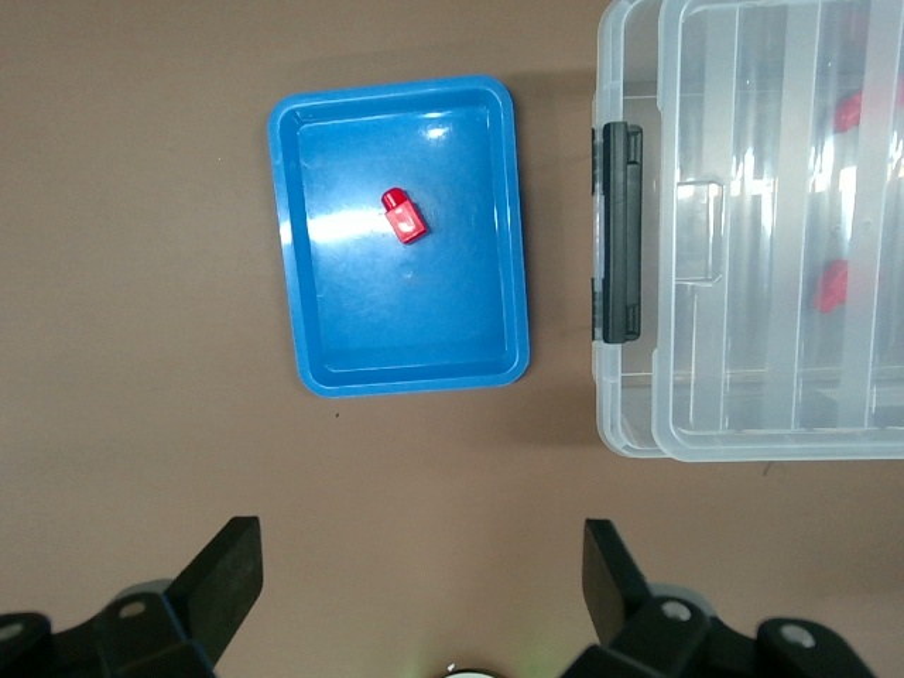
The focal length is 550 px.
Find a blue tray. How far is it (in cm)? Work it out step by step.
Pixel: (291, 283)
Endpoints: (387, 85), (415, 392)
Apparent size = √((415 - 387)² + (392 - 85)²) = 308 px
Real size ≈ 33.3 cm
Distance from the camera = focal length · real size / apparent size = 550 · 33.3 / 308 = 59.5 cm
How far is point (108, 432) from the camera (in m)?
0.676
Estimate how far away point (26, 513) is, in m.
0.698
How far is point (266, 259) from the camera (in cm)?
63.5
